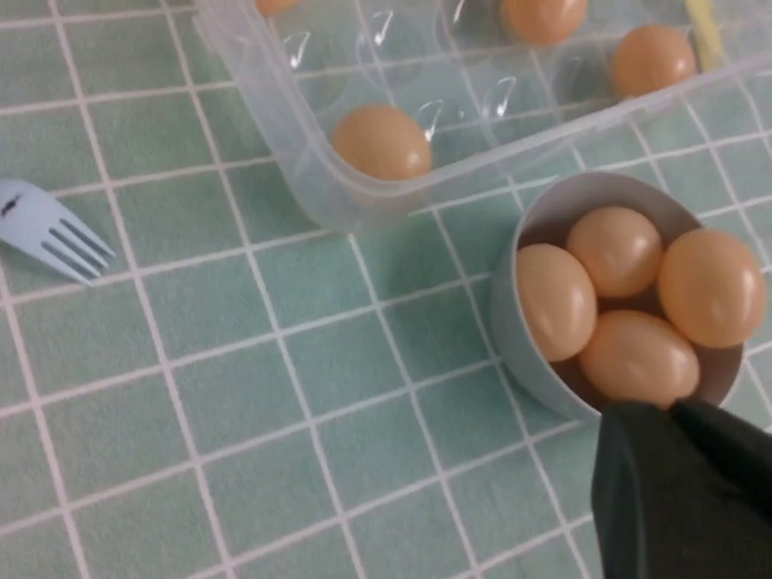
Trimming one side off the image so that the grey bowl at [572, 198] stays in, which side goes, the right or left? left
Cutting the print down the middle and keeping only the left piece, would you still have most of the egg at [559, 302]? no
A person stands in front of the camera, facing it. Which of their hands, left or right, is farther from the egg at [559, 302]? right
